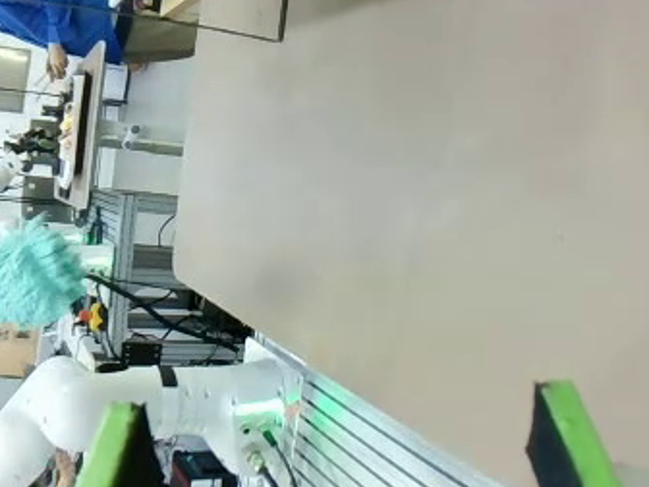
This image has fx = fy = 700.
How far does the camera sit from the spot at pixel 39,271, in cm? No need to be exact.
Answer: 66
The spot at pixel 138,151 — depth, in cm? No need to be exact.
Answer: 290
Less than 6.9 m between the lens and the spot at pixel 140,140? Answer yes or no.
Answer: yes
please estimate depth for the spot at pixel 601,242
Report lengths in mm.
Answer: 404
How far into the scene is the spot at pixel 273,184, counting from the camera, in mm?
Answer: 863
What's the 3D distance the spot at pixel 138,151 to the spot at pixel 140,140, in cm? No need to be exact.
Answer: 12
